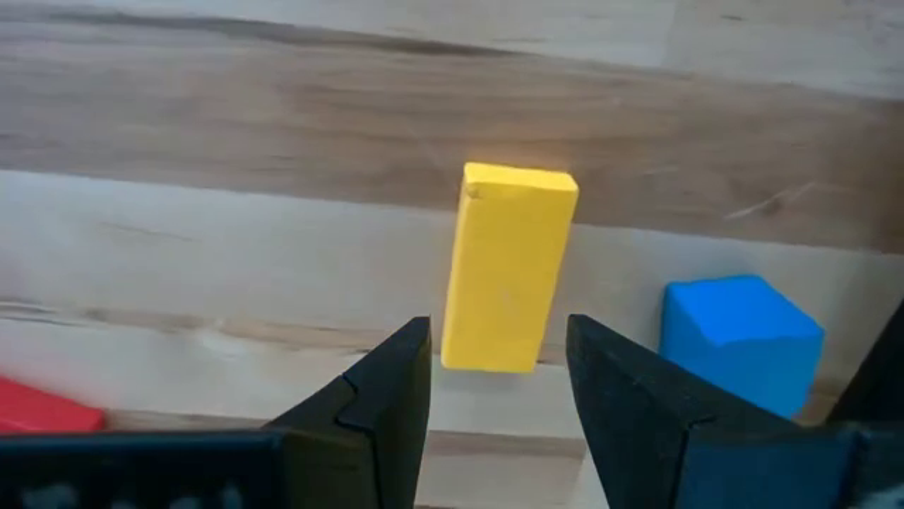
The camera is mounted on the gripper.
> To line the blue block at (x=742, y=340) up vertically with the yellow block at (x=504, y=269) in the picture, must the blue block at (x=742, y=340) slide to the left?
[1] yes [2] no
1
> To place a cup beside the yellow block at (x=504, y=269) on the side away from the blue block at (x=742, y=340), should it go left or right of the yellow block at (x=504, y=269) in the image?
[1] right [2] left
2
